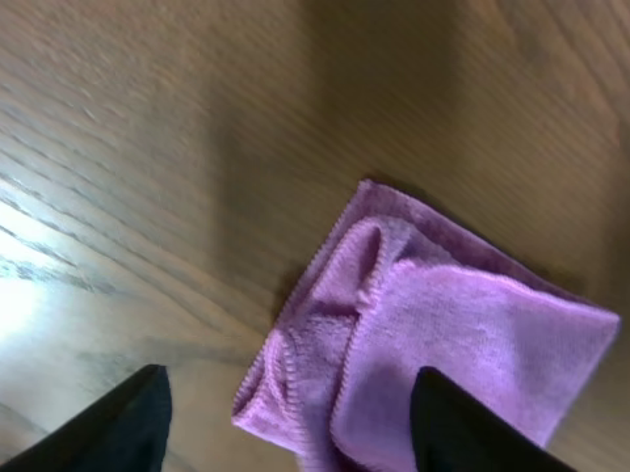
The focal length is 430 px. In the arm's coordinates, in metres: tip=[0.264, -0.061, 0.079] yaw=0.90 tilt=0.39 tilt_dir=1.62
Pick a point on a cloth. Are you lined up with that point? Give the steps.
Cloth: at (412, 299)
Going straight down, the gripper lands at: (219, 274)
Offset right in the image ≈ 0.077 m
Offset up in the image ≈ -0.009 m
Image right, in the arm's axes = (cos(yaw), sin(yaw)) = (cos(0.90), sin(0.90)) = (0.622, 0.783)
Image up, in the arm's axes = (-sin(yaw), cos(yaw)) = (-0.783, 0.622)
Move = offset right × image right + offset up × image up = 0.077 × (0.622, 0.783) + (-0.009) × (-0.783, 0.622) = (0.055, 0.055) m
New position = tip + move = (0.264, -0.061) + (0.055, 0.055) = (0.319, -0.006) m
Length of the move = √(0.055² + 0.055²) = 0.078 m
Lined up (within 0.02 m)? 0.078 ≥ 0.02, so no
